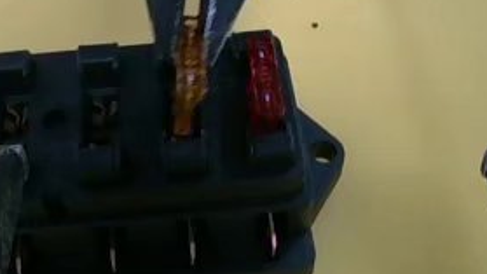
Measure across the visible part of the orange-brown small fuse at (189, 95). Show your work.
Actual span ≈ 2.0 cm
Edge pixels: (187, 137), (194, 19)
Span in the image = sqrt((194 - 187)^2 + (137 - 19)^2) = 118 px
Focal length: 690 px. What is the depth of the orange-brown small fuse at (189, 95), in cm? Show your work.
Depth = focal length * actual span / span in the image = 690 * 2.0 / 118 = 11.7 cm
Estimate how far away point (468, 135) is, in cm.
14.7
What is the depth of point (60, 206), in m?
0.115
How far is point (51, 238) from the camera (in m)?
0.118
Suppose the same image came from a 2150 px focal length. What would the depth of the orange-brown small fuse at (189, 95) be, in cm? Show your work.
Depth = focal length * actual span / span in the image = 2150 * 2.0 / 118 = 36.4 cm
